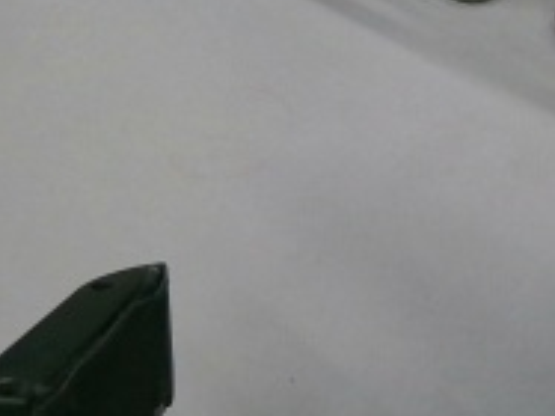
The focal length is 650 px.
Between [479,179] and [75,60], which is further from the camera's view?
[75,60]

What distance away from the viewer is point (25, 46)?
0.810ft

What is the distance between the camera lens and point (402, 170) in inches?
6.93

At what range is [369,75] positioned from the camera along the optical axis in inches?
8.03

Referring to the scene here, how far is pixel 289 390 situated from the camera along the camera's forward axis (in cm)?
14.0

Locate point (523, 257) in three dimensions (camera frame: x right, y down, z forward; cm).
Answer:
(6.0, 1.2, 15.1)

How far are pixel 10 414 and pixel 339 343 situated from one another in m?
0.09

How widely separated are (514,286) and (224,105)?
10.6cm

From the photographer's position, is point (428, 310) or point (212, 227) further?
point (212, 227)

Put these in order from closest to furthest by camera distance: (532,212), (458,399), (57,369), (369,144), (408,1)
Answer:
1. (57,369)
2. (458,399)
3. (532,212)
4. (369,144)
5. (408,1)

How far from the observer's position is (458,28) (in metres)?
0.21

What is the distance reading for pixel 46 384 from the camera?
0.213 ft

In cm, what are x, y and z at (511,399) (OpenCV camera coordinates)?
(4.9, 4.0, 12.9)

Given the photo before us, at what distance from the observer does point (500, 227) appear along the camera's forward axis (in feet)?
0.52

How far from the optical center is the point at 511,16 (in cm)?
21.2

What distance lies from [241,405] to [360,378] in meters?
0.03

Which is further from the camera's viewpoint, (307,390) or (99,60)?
(99,60)

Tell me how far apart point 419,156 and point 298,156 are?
0.114 ft

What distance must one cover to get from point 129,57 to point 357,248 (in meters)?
0.12

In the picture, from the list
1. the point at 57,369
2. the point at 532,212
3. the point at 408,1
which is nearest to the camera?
the point at 57,369

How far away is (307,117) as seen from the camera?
19.7 cm

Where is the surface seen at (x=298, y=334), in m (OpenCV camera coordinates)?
(0.005, 0.029, 0.149)

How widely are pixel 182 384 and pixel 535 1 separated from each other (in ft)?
0.56
